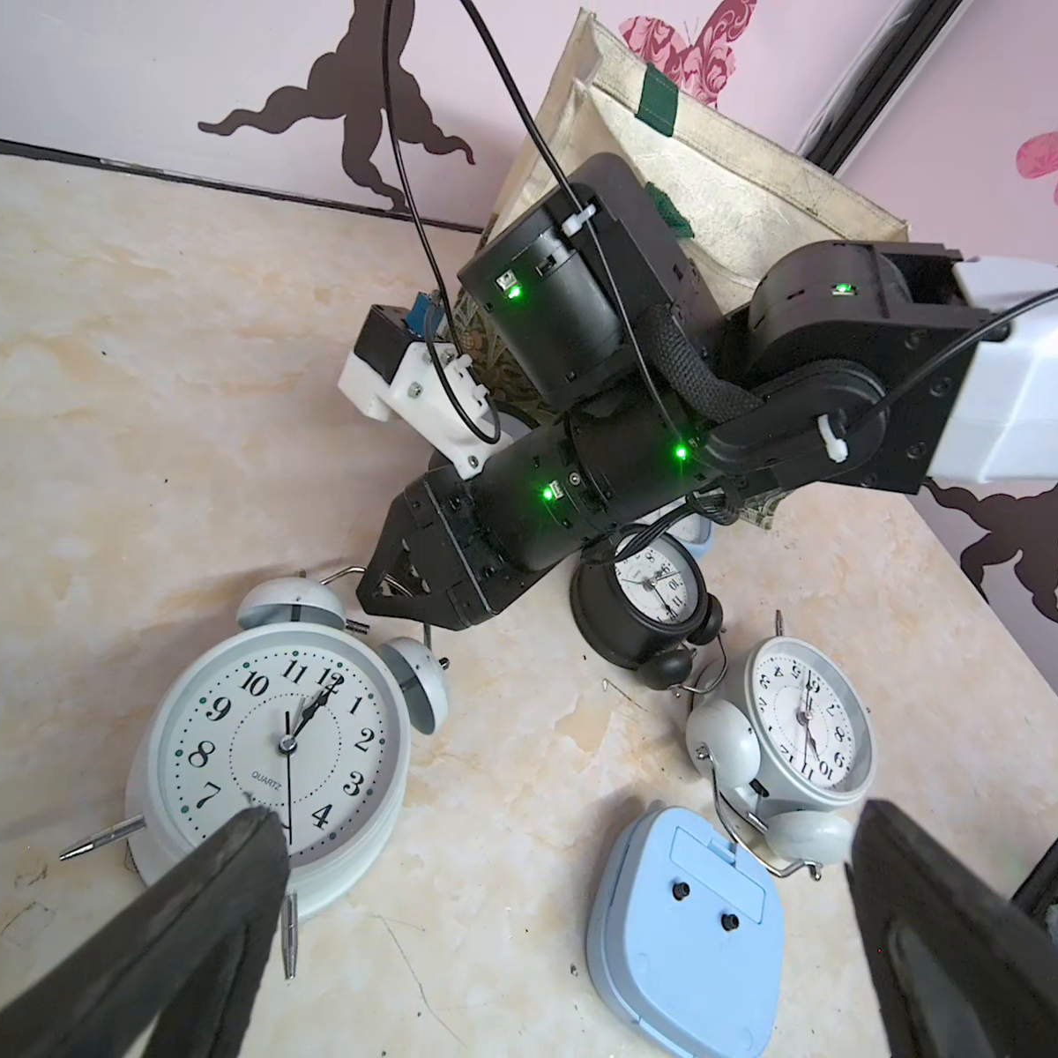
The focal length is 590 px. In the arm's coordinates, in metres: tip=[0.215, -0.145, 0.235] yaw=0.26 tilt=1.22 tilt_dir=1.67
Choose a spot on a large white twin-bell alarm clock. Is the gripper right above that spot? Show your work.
Large white twin-bell alarm clock: at (273, 761)
Where the gripper would land: (348, 977)
Gap right in the picture ≈ -0.051 m
Gap up in the picture ≈ 0.064 m
Picture right, in the arm's axes = (cos(yaw), sin(yaw)) = (cos(0.26), sin(0.26)) = (0.966, 0.257)
Picture up, in the arm's axes = (-sin(yaw), cos(yaw)) = (-0.257, 0.966)
Move = gap right * picture right + gap up * picture up = -0.051 * (0.966, 0.257) + 0.064 * (-0.257, 0.966) = (-0.066, 0.049) m
New position = tip + move = (0.215, -0.145) + (-0.066, 0.049) = (0.149, -0.096) m
Distance to move = sqrt((-0.066)^2 + 0.049^2) = 0.082 m
Lined up (within 0.02 m)? 0.082 >= 0.02, so no
